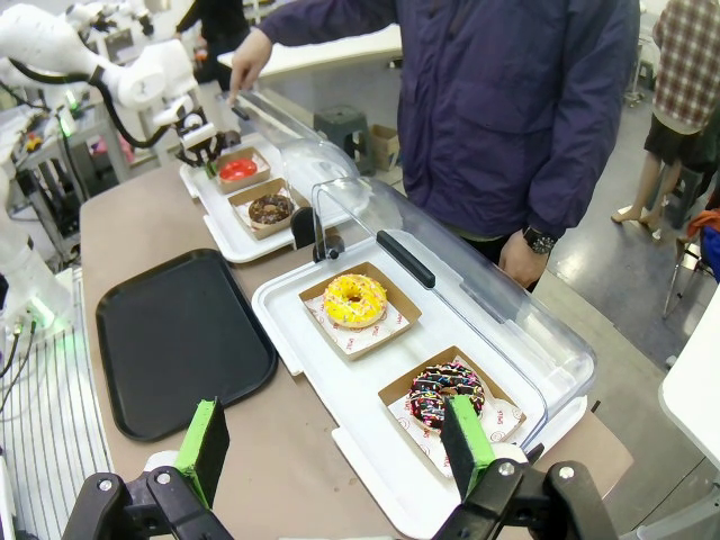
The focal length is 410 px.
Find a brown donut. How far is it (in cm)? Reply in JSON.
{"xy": [268, 210], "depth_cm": 77.5}
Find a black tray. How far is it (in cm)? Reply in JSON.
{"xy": [183, 340], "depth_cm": 59.9}
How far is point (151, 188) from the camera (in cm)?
94.1
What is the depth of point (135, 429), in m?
0.49
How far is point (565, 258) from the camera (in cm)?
189.5
